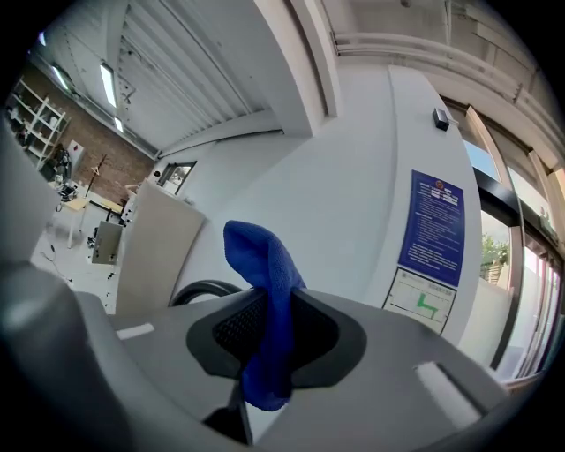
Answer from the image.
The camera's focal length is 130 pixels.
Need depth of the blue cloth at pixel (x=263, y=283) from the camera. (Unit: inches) Somewhere near 4.0 inches.
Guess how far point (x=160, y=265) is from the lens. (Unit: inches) About 28.2 inches.
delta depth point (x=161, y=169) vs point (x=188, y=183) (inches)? Depth difference is 79.2 inches.
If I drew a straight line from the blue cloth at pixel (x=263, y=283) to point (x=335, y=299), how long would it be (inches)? Close to 2.2 inches.
